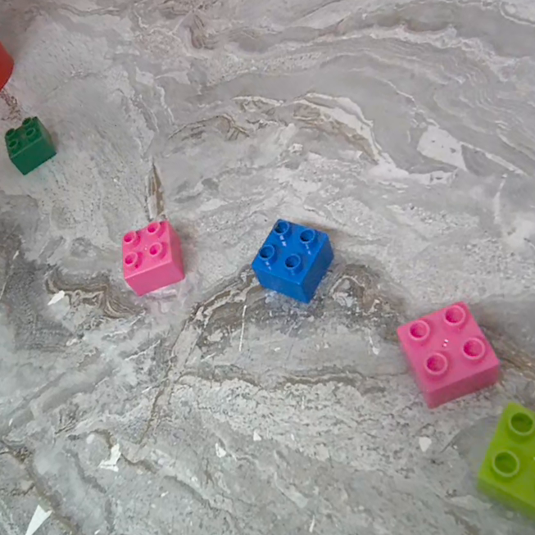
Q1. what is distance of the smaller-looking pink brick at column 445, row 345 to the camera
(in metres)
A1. Maybe 0.243 metres.

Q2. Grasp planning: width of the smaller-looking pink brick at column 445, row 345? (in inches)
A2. About 1.3 inches across.

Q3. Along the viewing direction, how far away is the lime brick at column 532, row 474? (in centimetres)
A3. It's about 20.6 centimetres away.

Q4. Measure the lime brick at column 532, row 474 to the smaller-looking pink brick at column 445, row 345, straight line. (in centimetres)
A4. Estimated: 5.8 centimetres.

